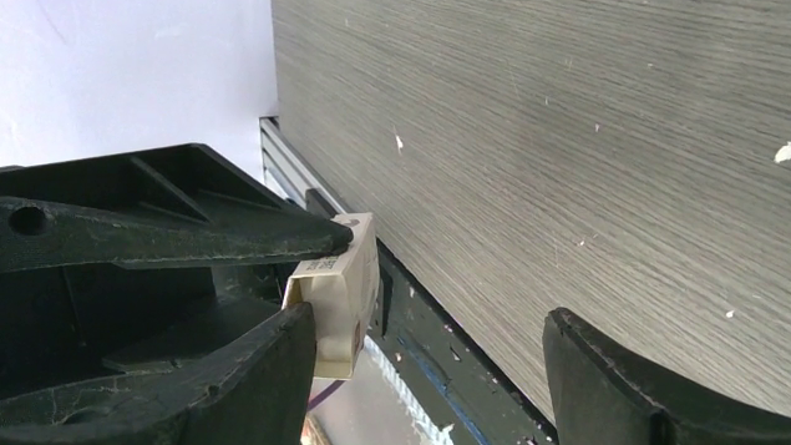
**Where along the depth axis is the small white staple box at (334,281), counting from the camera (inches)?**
5 inches

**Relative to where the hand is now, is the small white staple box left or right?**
Left

